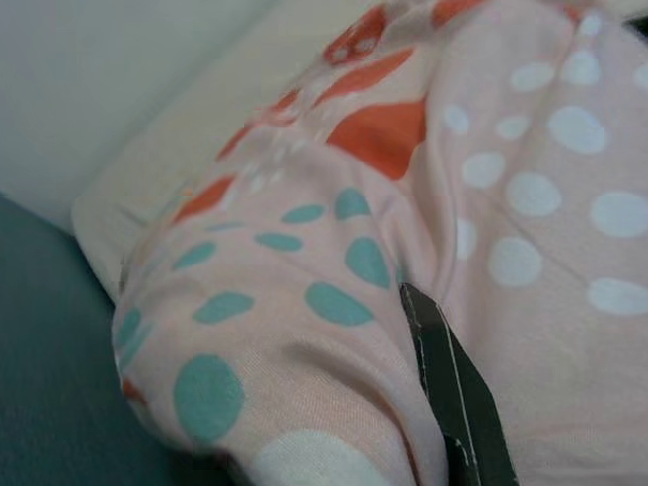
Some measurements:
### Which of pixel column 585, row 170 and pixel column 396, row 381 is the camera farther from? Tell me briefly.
Farther: pixel column 585, row 170

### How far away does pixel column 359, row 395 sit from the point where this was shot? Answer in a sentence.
Its depth is about 0.063 metres.

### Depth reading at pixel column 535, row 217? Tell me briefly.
Looks like 0.110 metres.

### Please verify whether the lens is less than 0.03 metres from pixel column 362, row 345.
no

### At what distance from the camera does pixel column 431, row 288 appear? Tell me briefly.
Roughly 0.104 metres from the viewpoint.

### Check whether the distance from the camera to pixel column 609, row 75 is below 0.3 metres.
yes

